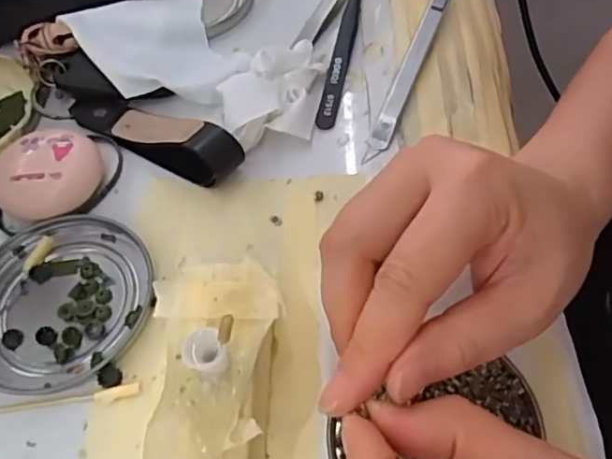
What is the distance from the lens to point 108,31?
0.335 m

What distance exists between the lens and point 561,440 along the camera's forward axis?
232mm

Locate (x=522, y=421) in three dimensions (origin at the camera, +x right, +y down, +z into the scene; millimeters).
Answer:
(84, 74, 225)

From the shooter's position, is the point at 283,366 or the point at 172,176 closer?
the point at 283,366

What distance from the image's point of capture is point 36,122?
0.321 meters

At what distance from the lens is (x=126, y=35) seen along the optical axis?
335 millimetres

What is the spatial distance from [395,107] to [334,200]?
63 millimetres

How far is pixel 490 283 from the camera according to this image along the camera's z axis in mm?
196

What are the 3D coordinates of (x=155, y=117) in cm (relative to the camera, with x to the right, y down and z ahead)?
(-7.8, -5.9, 31.5)

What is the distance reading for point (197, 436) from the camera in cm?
21.0

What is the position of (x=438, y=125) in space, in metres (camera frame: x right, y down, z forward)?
(0.070, -0.055, 0.303)

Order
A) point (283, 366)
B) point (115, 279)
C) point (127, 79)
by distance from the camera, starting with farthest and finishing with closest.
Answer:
1. point (127, 79)
2. point (115, 279)
3. point (283, 366)

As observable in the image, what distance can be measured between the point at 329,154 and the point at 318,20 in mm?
95

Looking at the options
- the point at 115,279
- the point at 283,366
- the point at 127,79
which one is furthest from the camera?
the point at 127,79

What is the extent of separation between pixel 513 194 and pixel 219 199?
15.9cm

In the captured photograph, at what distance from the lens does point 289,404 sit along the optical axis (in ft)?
0.802

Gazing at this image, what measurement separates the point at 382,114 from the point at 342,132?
2.3cm

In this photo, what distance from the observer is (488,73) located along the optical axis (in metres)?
0.318

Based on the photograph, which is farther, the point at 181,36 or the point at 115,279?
the point at 181,36

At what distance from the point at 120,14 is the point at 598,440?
1.063 feet

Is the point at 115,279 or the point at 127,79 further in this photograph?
the point at 127,79

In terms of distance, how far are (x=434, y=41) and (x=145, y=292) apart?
20.1 centimetres

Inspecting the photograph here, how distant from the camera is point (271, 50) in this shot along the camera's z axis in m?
0.316
